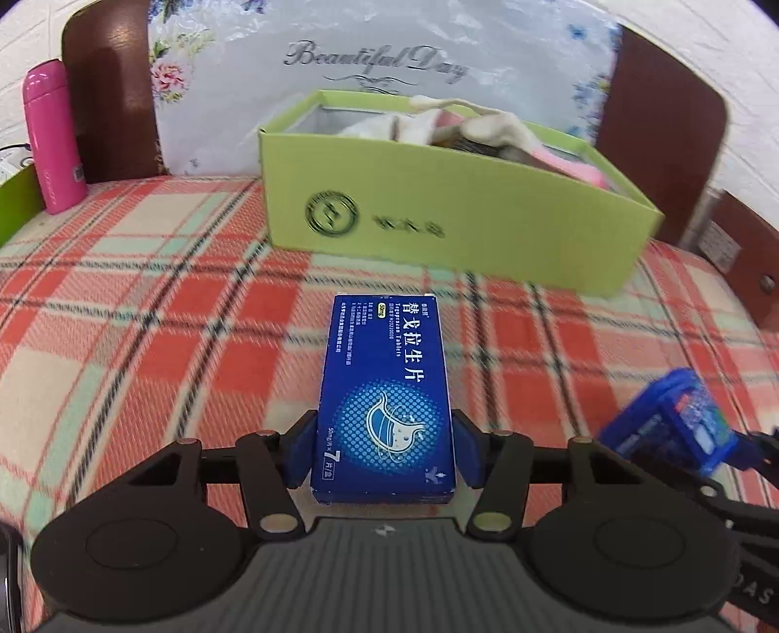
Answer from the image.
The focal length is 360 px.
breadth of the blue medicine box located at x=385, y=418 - 5.2 cm
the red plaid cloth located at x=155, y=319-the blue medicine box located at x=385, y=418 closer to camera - the blue medicine box
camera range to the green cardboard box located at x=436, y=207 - 21.6 cm
